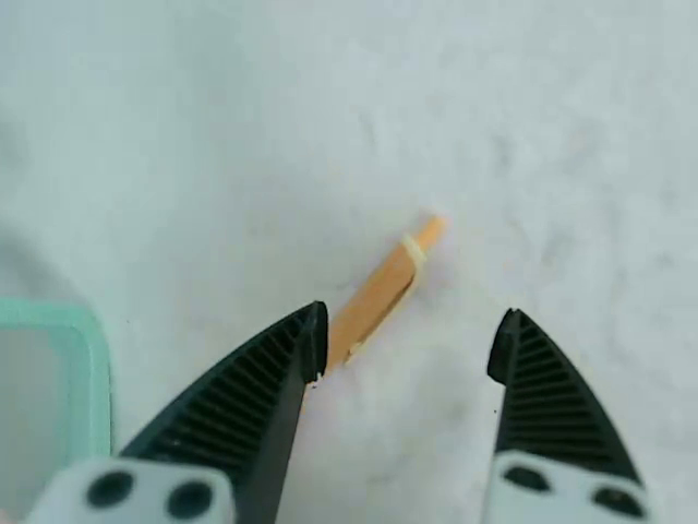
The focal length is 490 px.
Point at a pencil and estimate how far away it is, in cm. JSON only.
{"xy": [384, 288], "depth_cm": 17.3}
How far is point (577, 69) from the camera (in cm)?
15.2
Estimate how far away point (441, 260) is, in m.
0.17
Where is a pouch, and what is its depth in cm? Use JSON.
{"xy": [60, 361], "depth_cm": 21.8}
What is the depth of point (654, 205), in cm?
14.8
